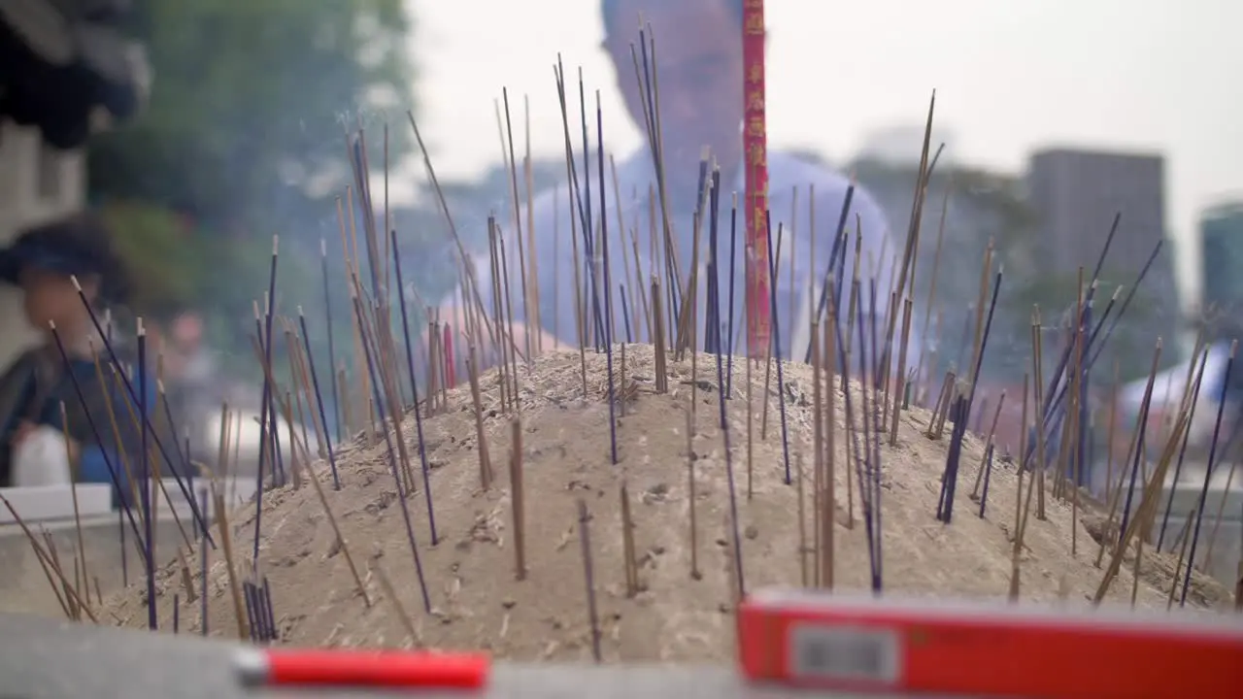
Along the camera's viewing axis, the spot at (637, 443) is 72.8 cm out.
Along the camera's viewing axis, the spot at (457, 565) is 66.6 cm out.
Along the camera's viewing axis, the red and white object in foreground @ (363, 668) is 45.5 cm out.
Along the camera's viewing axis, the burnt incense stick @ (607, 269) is 77.3 cm out.
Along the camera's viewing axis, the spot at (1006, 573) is 67.5 cm out.
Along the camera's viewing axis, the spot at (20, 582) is 86.4 cm out.
